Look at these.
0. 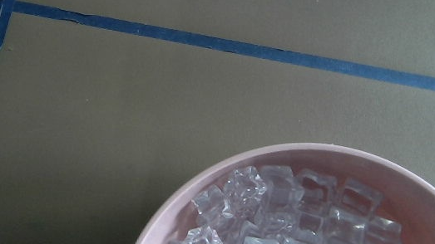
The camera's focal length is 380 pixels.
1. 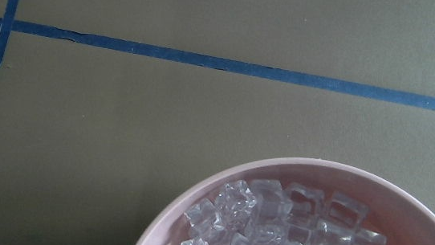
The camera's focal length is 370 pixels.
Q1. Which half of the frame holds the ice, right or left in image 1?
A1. right

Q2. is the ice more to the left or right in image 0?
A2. right

